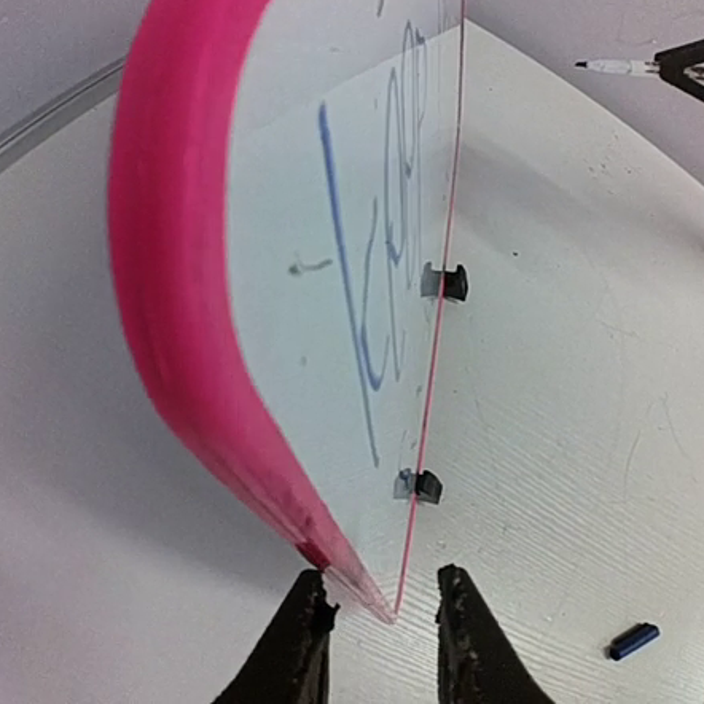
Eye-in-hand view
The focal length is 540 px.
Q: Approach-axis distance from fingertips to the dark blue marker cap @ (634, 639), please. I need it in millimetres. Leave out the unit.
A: 117
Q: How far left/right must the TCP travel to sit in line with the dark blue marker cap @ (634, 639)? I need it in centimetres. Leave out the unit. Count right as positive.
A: 17.2
